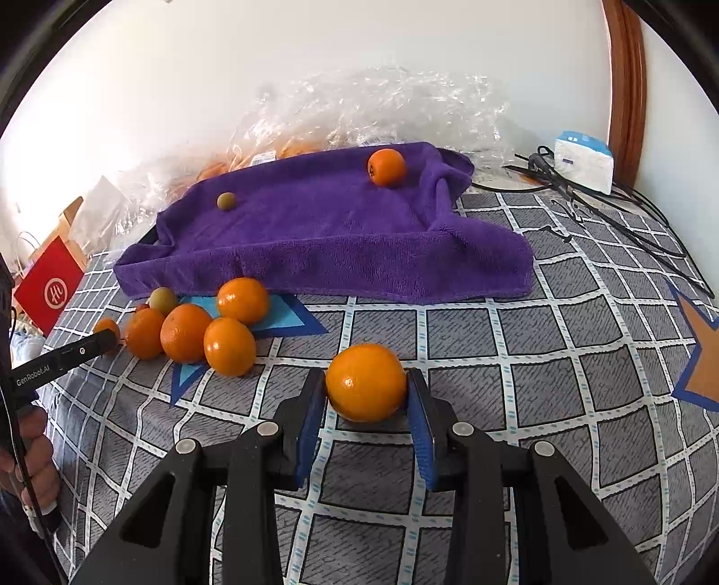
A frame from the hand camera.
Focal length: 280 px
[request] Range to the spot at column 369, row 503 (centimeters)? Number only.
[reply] 9.2
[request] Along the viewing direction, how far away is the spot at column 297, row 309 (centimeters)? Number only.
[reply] 17.5
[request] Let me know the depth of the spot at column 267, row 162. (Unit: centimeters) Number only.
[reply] 31.7
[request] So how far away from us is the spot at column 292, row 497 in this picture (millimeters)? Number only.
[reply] 96
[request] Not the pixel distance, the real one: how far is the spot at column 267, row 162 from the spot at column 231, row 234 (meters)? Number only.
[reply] 0.134
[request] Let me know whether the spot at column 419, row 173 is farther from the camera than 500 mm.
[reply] No.
